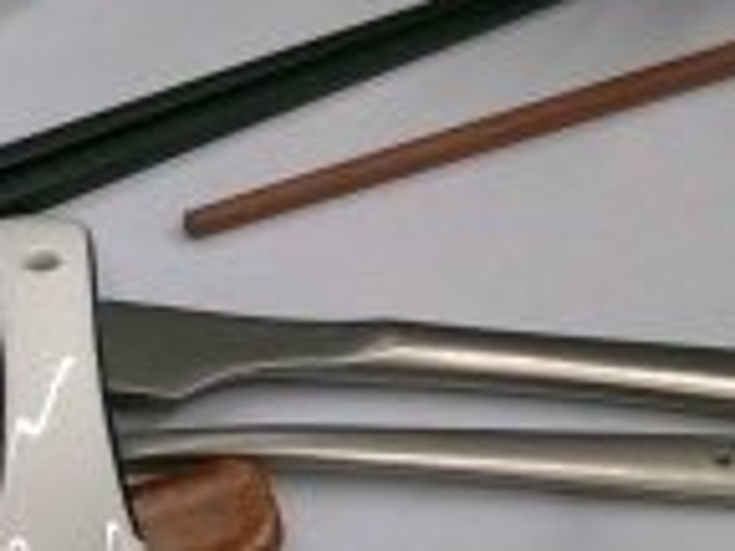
Depth of pixel <84, 344> from the viewer? Roughly is fine. Tell me briefly. I'd estimate 153 mm.
Depth of pixel <431, 232> from the viewer? Roughly is fine. Tell me briefly. I'd estimate 204 mm.
Depth of pixel <43, 43> from the viewer? Roughly is fine. Tell me briefly. I'd estimate 222 mm.
Depth of pixel <119, 237> from the viewer? Roughly is fine. Tell me briefly. I'd estimate 188 mm.
Depth of pixel <2, 33> from the viewer? Roughly is fine. Tell me briefly. I'd estimate 222 mm.
